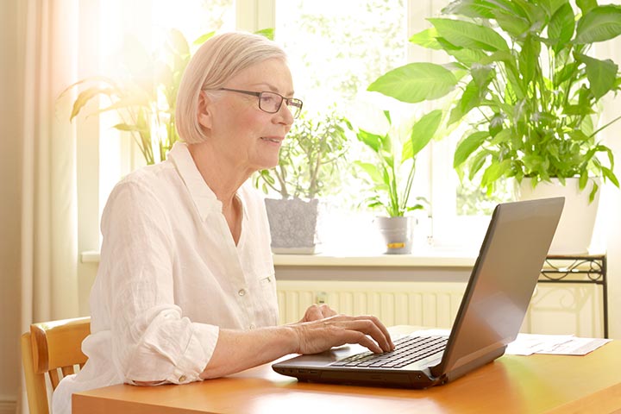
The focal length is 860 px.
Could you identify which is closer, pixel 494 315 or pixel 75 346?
pixel 494 315

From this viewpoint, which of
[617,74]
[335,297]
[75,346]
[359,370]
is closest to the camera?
[359,370]

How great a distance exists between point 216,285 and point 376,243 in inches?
79.2

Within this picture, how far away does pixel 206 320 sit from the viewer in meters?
1.60

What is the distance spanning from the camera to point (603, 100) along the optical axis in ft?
10.1

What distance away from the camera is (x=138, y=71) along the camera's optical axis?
131 inches

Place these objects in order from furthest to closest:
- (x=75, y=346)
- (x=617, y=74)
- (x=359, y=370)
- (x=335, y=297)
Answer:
(x=335, y=297) → (x=617, y=74) → (x=75, y=346) → (x=359, y=370)

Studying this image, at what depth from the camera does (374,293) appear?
3.25 metres

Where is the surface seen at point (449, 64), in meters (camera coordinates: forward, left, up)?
(2.97, -0.48, 0.49)

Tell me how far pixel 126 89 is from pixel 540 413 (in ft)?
8.51

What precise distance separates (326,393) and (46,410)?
61 centimetres

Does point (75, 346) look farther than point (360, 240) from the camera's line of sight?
No

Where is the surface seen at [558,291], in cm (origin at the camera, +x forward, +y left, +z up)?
(297, -86, -30)

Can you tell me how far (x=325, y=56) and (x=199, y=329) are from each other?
8.20ft

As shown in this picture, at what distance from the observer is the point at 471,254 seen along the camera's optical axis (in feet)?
11.1

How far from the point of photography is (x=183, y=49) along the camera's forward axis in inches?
131

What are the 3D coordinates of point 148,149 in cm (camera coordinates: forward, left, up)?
(341, 64, 23)

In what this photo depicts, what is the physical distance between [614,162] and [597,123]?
0.16 m

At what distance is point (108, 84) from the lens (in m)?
3.43

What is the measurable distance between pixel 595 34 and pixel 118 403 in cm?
209

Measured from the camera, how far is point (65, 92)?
11.2 ft

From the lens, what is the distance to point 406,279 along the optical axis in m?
3.33

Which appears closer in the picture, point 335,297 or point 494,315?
point 494,315
